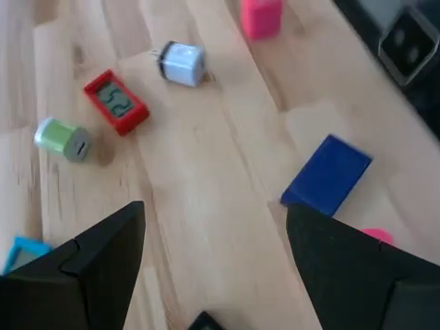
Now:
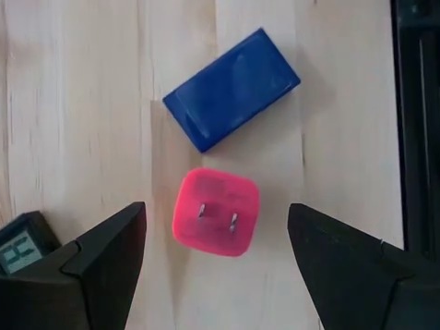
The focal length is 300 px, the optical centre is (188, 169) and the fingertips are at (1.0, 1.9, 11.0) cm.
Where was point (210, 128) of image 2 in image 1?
[324, 206]
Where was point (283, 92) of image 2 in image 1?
[364, 169]
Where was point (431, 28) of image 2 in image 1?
out of view
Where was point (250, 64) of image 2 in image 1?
[333, 158]
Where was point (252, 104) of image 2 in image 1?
[346, 182]
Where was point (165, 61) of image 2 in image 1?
[268, 173]
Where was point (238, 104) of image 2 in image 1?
[336, 185]
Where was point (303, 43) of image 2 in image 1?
[359, 137]
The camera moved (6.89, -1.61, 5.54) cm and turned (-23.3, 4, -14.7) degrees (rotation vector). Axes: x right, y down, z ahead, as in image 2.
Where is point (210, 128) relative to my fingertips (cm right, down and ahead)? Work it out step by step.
In image 1: (324, 206)
Lens distortion: small
Without the rotation = (324, 206) rotated by (23.3, -4, 14.7) degrees = (303, 115)
Disparity in x = 303 - 210 = 93 px
Pixels from centre = 303 - 188 = 115 px
Depth = (focal length × move right - pixels from centre × move ahead) / disparity = (300 × 6.89 - 115 × 5.54) / 93 = (2067 - 637.1) / 93 = 1429.9 / 93 = 15.4 cm
Right of the camera = (x - centre x) × depth / focal length = (210 - 188) × 15.4 / 300 = 1.1 cm
Down from the camera = (y - centre y) × depth / focal length = (128 - 169) × 15.4 / 300 = -2.1 cm
From the fingertips = (right, down, depth) - fingertips = (1.1, -2.1, 15.4) - (1.0, 1.9, 11.0) = (0.1, -4.0, 4.4) cm
If I closed now, would that point be between the fingertips? no
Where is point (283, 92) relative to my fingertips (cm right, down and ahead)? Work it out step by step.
In image 1: (364, 169)
Lens distortion: small
Without the rotation = (364, 169) rotated by (23.3, -4, 14.7) degrees = (355, 89)
Disparity in x = 355 - 283 = 72 px
Pixels from centre = 355 - 188 = 167 px
Depth = (focal length × move right - pixels from centre × move ahead) / disparity = (300 × 6.89 - 167 × 5.54) / 72 = (2067 - 925.18) / 72 = 1141.82 / 72 = 15.9 cm
Right of the camera = (x - centre x) × depth / focal length = (283 - 188) × 15.9 / 300 = 5.0 cm
Down from the camera = (y - centre y) × depth / focal length = (92 - 169) × 15.9 / 300 = -4.1 cm
From the fingertips = (right, down, depth) - fingertips = (5.0, -4.1, 15.9) - (1.0, 1.9, 11.0) = (4.0, -6.0, 4.9) cm
If I closed now, would that point be between the fingertips? no
